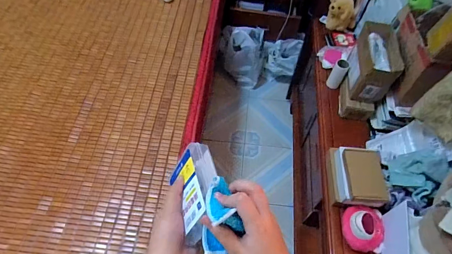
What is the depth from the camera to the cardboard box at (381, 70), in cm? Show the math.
Edges: (373, 22), (373, 103)
Physical span across the line of sight ≈ 24.6 cm
Span in the image = 103 − 22 = 81 px
Focal length ≈ 310 px
Distance from the camera = focal length × physical span / span in the image = 310 × 24.6 / 81 = 94.1 cm
